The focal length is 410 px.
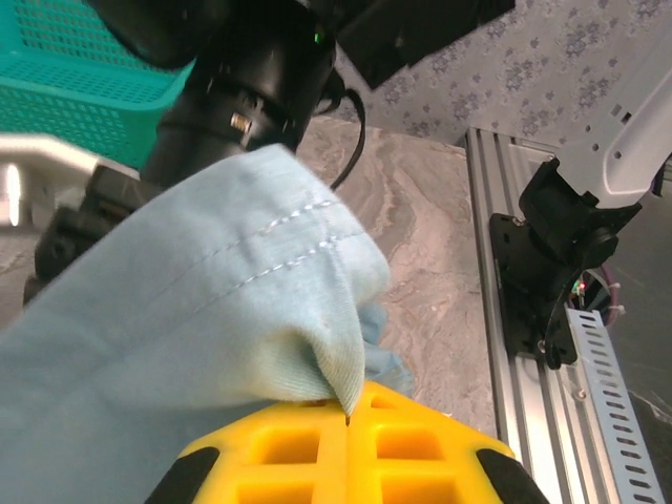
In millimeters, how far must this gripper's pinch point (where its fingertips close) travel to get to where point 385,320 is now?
308

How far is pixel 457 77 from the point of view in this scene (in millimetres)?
621

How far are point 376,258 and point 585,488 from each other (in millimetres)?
362

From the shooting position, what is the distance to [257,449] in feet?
0.221

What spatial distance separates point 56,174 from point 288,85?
94 mm

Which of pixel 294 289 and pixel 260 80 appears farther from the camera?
pixel 260 80

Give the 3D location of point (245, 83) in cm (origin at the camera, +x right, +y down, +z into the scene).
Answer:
(-3.8, -6.6, 16.1)

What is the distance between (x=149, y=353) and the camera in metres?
0.082

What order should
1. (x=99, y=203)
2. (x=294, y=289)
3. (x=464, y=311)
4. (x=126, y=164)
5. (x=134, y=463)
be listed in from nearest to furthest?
(x=294, y=289), (x=134, y=463), (x=99, y=203), (x=464, y=311), (x=126, y=164)

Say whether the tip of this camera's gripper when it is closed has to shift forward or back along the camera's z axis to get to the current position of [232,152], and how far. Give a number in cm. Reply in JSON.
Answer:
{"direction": "forward", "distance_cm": 6.5}

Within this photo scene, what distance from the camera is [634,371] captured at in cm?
41.1

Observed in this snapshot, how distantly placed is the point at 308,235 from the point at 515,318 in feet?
1.304

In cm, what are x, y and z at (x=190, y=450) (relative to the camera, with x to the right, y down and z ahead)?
(-2.3, 3.1, 6.3)

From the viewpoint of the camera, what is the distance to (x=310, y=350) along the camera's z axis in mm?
74

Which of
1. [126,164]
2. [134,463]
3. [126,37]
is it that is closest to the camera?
[134,463]

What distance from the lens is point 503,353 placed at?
40.0 centimetres

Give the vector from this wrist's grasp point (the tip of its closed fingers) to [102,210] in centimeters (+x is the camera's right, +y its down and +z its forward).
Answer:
(-7.5, -4.8, 3.3)

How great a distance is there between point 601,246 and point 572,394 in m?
0.142

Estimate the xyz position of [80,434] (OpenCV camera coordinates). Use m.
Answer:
(-0.061, 0.042, 0.095)

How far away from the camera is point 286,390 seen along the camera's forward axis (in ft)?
0.244

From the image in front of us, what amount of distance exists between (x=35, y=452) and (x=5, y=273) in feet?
1.160

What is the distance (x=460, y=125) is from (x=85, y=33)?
0.574m

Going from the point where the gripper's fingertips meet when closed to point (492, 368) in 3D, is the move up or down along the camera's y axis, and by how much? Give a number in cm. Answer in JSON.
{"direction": "down", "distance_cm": 7.4}

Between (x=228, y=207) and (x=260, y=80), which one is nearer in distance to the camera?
(x=228, y=207)

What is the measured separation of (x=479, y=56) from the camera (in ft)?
1.951

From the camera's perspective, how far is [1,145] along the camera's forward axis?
13.7cm

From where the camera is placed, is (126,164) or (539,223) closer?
(539,223)
